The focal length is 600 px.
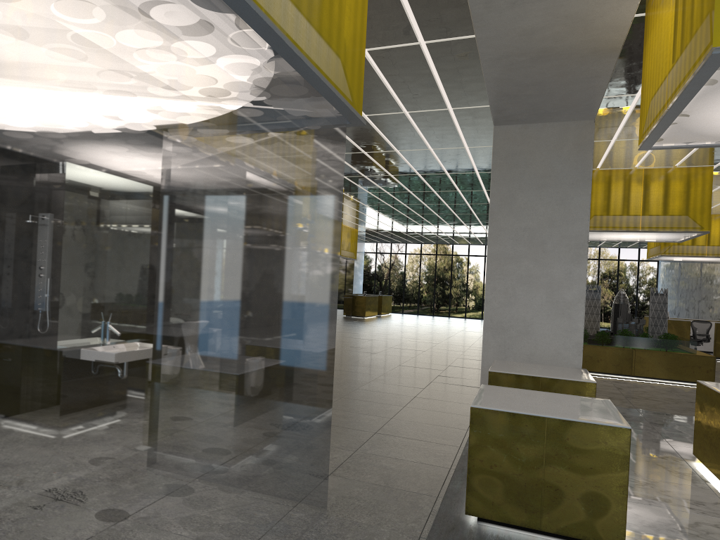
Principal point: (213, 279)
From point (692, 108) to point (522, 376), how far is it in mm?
3847

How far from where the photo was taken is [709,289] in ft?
98.4

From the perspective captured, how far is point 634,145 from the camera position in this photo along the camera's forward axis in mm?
14195

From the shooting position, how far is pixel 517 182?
435 inches

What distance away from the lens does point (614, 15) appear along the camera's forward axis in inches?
259

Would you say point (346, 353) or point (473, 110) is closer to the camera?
point (473, 110)

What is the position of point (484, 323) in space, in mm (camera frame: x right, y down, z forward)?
(5062, 825, 11262)

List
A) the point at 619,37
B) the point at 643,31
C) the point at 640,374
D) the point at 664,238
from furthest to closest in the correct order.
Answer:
1. the point at 664,238
2. the point at 640,374
3. the point at 643,31
4. the point at 619,37

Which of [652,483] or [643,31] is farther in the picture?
[643,31]

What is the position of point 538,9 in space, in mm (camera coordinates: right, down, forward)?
(3557, -2944, 6552)

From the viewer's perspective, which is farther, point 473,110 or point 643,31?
point 473,110

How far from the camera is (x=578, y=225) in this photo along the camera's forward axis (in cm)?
1059

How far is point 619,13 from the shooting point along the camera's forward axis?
6.53 meters

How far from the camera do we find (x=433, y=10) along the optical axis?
7879mm

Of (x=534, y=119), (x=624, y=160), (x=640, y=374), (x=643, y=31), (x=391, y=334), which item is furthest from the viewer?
(x=391, y=334)

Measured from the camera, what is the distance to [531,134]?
1096cm

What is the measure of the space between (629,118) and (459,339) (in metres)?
16.7

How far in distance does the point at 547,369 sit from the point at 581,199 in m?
3.59

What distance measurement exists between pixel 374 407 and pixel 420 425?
1.34 m

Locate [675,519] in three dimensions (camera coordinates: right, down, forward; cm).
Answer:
(478, 249, 623)

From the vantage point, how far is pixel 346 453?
797 cm

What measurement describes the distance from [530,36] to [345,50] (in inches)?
132

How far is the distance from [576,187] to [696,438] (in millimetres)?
4451
